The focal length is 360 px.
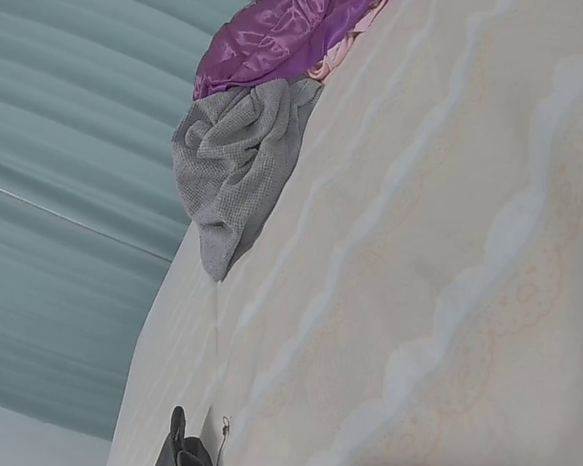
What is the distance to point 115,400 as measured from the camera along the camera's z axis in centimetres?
206.5

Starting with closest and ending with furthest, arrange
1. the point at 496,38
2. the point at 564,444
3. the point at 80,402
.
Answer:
the point at 564,444 → the point at 496,38 → the point at 80,402

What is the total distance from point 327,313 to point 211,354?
0.187m

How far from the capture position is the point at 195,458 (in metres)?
0.199

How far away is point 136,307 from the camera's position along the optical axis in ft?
6.016

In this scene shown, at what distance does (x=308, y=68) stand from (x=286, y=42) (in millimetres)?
38

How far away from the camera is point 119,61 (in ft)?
4.551

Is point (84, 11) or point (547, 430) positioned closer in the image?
point (547, 430)

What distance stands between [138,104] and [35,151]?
52.3cm

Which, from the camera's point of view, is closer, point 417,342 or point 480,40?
point 417,342

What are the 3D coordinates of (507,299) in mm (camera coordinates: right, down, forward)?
(58, 16, 87)

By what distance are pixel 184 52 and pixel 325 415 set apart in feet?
5.239

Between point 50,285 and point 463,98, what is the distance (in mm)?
2094

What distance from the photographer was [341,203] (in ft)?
0.690

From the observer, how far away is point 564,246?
0.079 meters

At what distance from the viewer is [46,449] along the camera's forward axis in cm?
187.9

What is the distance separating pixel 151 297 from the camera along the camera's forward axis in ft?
5.949

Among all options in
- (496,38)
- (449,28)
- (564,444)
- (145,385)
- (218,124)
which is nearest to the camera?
(564,444)

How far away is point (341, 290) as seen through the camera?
0.166 metres

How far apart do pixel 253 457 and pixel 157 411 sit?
0.355 metres

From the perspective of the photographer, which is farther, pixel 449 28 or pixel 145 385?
pixel 145 385

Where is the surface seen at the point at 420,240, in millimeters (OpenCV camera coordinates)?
(48, 2, 132)

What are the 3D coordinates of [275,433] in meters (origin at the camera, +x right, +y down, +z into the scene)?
(-0.008, 0.097, 0.158)
